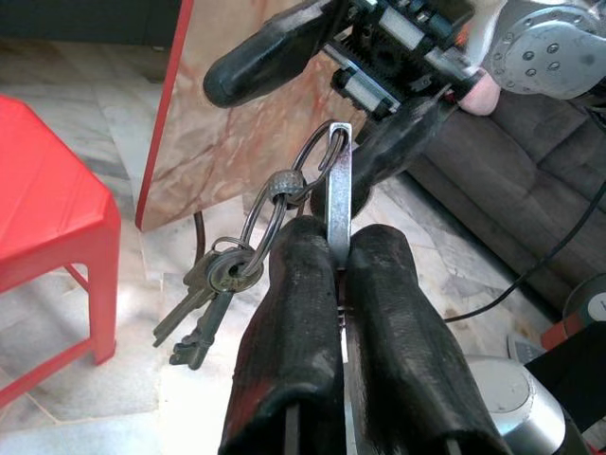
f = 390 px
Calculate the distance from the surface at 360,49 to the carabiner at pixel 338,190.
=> roughly 10.5 centimeters
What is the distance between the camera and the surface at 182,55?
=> roughly 51.7 centimeters
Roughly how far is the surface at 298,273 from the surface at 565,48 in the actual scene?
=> roughly 22.8 centimeters
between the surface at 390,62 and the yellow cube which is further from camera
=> I don't see a yellow cube.
